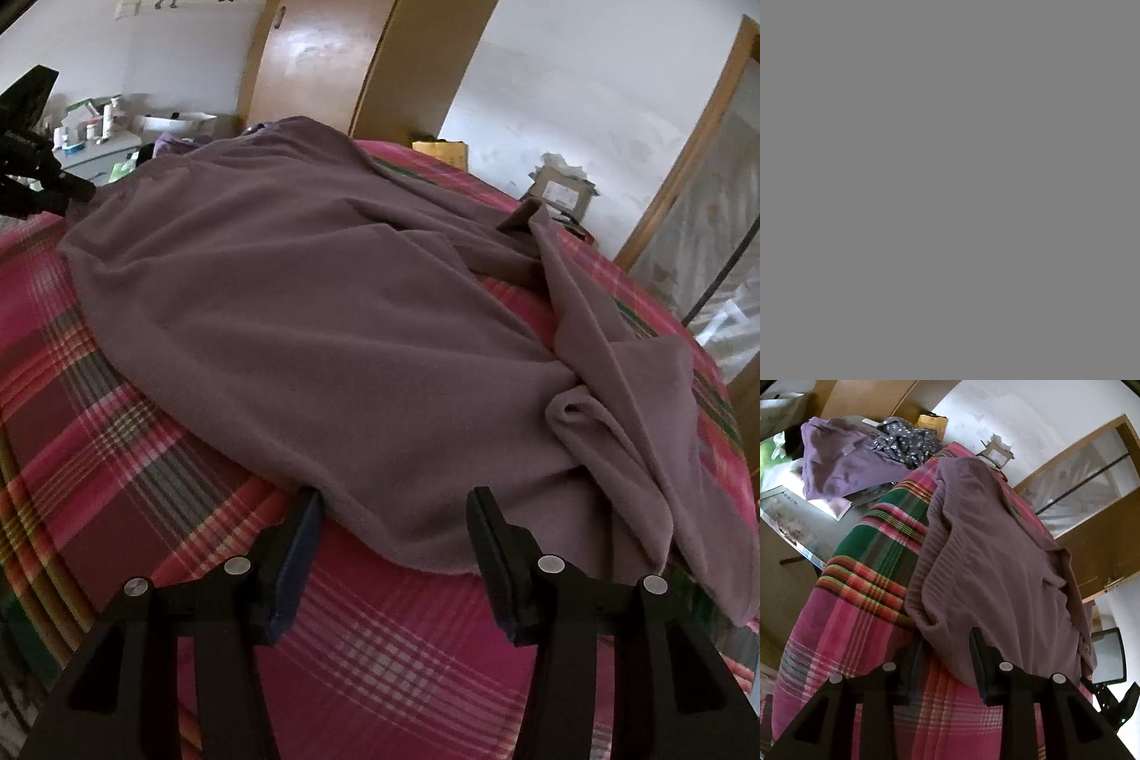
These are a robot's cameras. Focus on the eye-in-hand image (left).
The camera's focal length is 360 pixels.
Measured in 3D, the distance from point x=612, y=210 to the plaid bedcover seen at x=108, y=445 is 1.543m.
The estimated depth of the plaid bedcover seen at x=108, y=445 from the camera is 0.113m.
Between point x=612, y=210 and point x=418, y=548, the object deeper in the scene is point x=612, y=210.
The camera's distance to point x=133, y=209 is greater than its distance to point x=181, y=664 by 0.124m.
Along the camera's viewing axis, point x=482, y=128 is 1.253m out.
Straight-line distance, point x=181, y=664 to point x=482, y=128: 1.750m.
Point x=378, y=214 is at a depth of 0.265m.
